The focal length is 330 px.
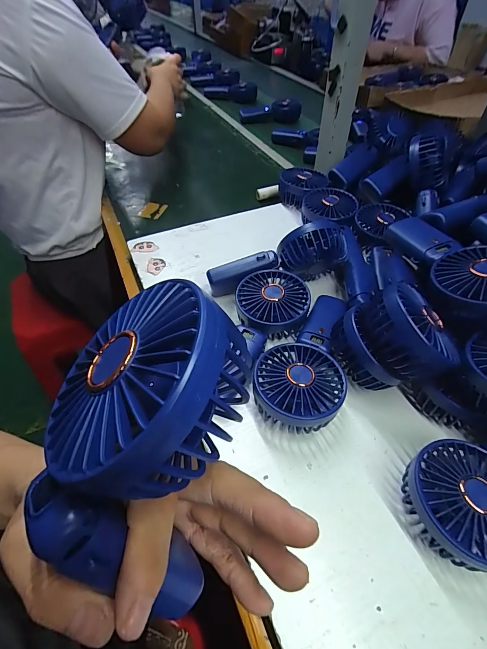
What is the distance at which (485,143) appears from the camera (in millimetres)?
507

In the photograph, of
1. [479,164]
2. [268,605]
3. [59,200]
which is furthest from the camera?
[59,200]

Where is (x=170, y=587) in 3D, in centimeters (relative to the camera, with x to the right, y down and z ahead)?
(-3.4, 12.4, 15.5)

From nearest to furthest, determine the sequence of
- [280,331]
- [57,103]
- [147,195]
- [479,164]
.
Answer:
[280,331] < [479,164] < [57,103] < [147,195]

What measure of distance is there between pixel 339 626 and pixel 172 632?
314 mm

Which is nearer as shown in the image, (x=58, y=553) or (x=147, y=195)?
(x=58, y=553)

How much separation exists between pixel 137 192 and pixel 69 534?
697 millimetres

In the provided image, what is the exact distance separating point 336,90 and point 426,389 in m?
0.494

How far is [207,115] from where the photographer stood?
99.0cm

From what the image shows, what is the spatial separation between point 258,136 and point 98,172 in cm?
50.0

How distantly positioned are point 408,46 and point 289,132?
3.801 feet

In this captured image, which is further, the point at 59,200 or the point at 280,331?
the point at 59,200

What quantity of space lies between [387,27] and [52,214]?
1.829 meters

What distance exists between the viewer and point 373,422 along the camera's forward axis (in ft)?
1.068

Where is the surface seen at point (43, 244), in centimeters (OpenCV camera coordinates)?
(-39.3, -15.8, 64.2)

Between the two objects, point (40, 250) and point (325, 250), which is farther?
point (40, 250)

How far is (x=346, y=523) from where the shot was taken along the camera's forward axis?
265 mm

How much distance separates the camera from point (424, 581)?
0.243 m

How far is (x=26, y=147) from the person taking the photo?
543mm

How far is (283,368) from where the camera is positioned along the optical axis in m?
0.312

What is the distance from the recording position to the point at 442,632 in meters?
0.225

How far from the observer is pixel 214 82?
1245 millimetres

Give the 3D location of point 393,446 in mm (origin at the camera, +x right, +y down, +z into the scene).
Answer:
(142, 115, 309)
